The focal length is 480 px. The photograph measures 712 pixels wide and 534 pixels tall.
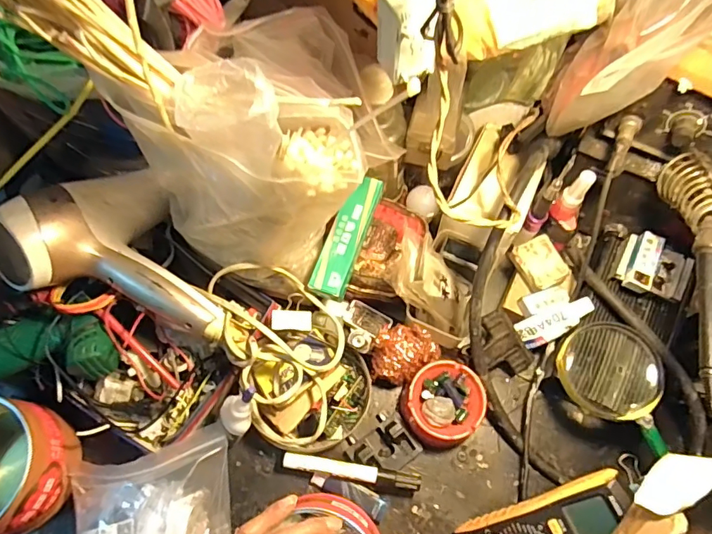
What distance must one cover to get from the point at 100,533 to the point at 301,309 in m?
0.276

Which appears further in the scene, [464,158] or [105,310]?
[464,158]

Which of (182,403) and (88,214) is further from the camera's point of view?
(182,403)

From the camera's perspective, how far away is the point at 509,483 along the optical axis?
496 millimetres

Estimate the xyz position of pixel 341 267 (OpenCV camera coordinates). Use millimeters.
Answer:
(-15, 0, 495)

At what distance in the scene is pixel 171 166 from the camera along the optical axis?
0.367m

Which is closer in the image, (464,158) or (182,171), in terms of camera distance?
(182,171)

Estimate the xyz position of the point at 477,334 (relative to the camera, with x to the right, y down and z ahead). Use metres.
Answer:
(0.124, 0.068, 0.481)

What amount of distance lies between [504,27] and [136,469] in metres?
0.493

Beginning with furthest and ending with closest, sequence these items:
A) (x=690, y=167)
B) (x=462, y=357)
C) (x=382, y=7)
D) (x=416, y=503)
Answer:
(x=462, y=357), (x=416, y=503), (x=690, y=167), (x=382, y=7)

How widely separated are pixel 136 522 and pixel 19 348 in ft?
0.653

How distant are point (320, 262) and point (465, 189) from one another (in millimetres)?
181

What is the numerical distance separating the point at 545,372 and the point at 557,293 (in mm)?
86

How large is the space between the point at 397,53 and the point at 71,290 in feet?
1.276

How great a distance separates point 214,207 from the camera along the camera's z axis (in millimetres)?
371

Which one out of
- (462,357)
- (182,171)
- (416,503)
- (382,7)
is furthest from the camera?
(462,357)

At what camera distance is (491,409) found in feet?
1.629

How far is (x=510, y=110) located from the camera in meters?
0.534

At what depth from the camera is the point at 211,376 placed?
510mm

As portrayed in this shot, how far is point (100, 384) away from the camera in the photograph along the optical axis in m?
0.486

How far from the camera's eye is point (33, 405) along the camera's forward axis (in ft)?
1.545

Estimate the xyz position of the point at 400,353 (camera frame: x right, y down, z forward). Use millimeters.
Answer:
(47, 91, 497)

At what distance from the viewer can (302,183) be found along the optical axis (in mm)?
322
